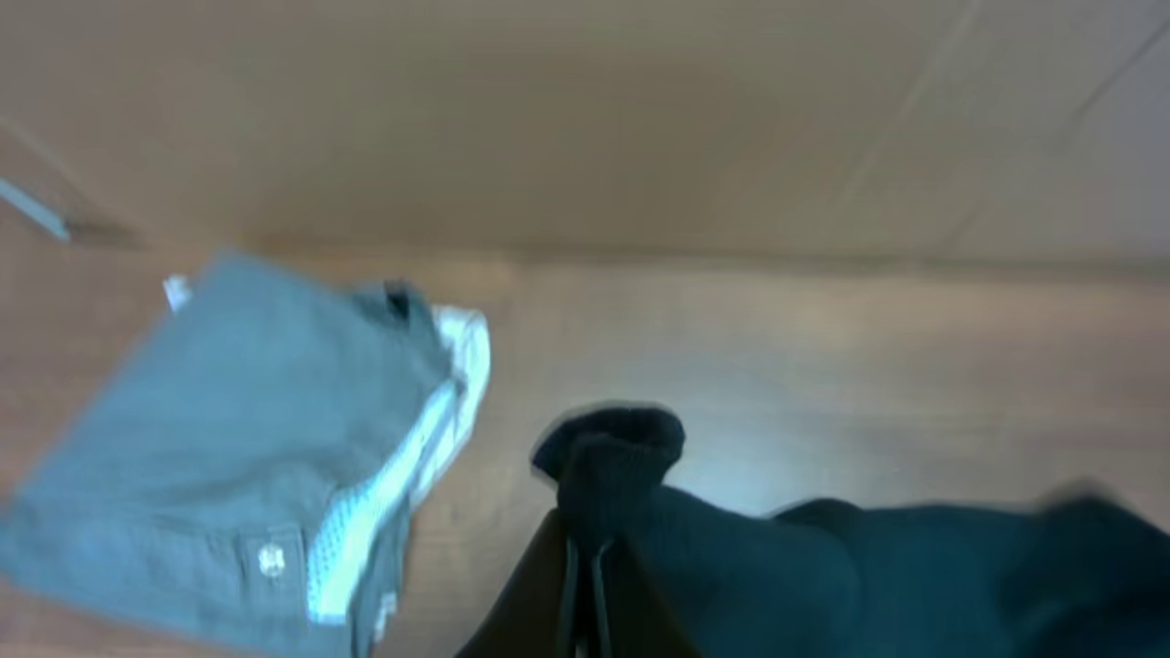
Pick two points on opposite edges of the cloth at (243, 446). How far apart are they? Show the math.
Actual span ≈ 24.8 cm
Edges: (100, 397), (412, 505)
Span in the image = √((412 − 100)² + (505 − 397)²) = 330 px
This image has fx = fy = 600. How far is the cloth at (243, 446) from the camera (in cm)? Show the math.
Depth = focal length × actual span ÷ span in the image = 600 × 24.8 ÷ 330 = 45.1 cm
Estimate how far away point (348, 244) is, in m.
0.606
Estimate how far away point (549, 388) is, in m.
0.553
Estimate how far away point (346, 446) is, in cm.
44.8
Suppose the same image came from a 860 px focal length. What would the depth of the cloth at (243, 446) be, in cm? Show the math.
Depth = focal length × actual span ÷ span in the image = 860 × 24.8 ÷ 330 = 64.6 cm
